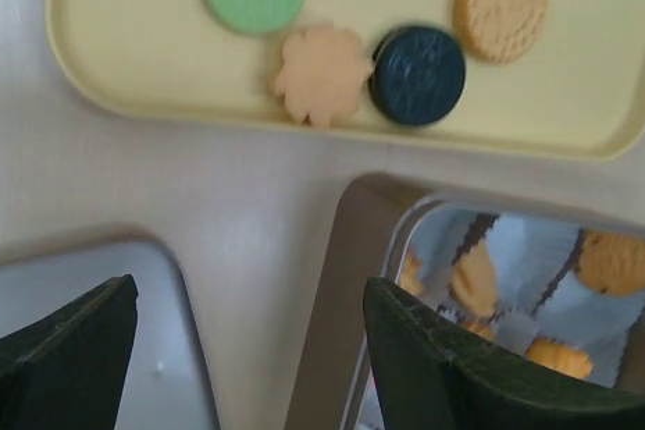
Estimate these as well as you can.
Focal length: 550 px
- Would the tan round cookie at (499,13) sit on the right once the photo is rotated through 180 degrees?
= no
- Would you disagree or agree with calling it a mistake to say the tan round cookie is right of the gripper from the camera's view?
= disagree
